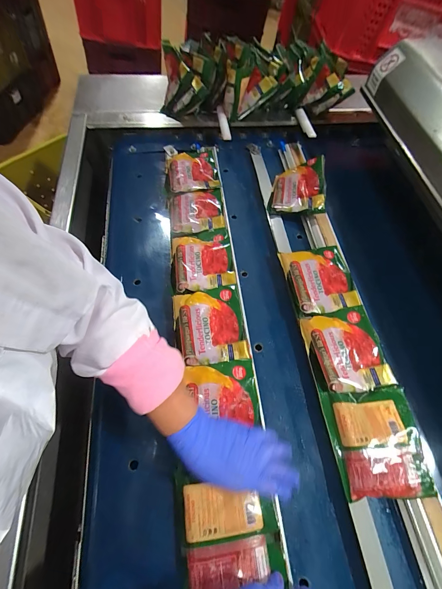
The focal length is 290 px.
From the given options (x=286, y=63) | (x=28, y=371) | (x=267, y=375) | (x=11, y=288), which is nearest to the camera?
(x=11, y=288)

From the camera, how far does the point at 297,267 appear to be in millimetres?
573

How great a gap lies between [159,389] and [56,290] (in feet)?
0.53

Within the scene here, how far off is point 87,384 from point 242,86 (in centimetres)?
81.3

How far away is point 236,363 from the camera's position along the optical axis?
0.48m

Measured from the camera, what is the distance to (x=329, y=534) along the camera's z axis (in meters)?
0.40

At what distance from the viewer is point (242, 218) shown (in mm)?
669

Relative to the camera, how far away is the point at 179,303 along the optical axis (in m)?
0.53

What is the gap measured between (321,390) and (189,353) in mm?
229

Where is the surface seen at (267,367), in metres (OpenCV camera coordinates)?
(0.082, 0.131, 0.512)

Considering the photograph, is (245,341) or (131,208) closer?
(245,341)

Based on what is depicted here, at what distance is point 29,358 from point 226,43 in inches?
35.27

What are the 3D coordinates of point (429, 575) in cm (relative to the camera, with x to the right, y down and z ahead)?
(27.4, 36.9, 37.7)

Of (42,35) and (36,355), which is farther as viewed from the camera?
(42,35)

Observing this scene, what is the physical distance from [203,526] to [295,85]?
962 mm

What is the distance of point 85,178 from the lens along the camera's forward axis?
915 millimetres

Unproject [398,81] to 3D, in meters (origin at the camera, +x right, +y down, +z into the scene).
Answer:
(0.378, -0.452, 0.609)

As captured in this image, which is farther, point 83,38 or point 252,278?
point 83,38

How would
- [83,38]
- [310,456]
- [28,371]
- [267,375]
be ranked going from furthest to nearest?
1. [83,38]
2. [267,375]
3. [310,456]
4. [28,371]

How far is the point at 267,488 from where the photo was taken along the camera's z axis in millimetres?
347

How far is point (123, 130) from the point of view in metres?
0.78

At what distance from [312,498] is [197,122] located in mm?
899

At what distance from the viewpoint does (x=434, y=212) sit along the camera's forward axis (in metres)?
0.57
